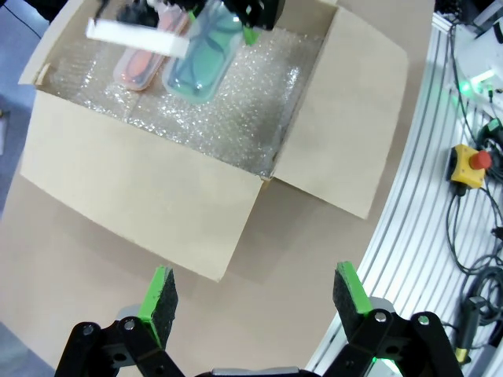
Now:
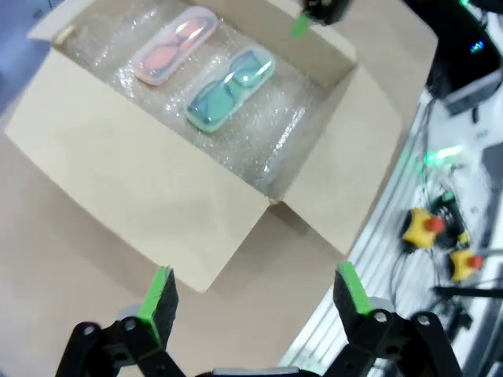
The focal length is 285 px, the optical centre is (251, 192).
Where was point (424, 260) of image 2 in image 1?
[480, 200]
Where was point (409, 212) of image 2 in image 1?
[454, 150]
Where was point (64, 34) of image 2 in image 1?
[42, 74]
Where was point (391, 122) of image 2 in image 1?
[395, 58]
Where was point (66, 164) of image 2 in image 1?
[74, 189]
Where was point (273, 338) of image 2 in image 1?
[312, 314]
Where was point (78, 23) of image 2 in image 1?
[53, 58]
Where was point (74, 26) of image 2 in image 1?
[49, 63]
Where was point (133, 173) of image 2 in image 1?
[128, 182]
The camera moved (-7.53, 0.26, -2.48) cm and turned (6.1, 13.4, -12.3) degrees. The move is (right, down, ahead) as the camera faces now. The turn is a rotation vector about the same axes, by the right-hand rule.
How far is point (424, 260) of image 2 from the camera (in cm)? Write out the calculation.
In image 1: (480, 200)
Lens distortion: too large to triangulate
Estimated depth ≈ 66.4 cm
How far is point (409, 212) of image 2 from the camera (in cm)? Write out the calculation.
In image 1: (454, 150)
Lens distortion: too large to triangulate
Estimated depth ≈ 64.6 cm
